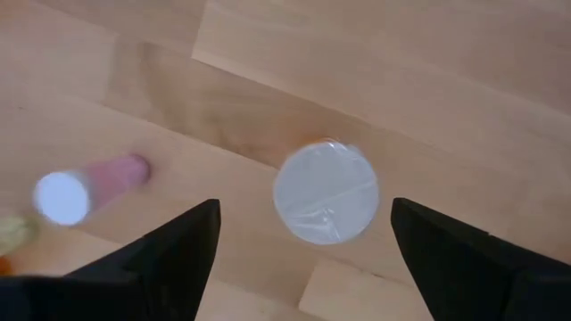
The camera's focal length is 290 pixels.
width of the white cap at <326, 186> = 4 cm.
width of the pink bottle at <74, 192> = 2 cm.
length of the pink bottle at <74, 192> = 6 cm.
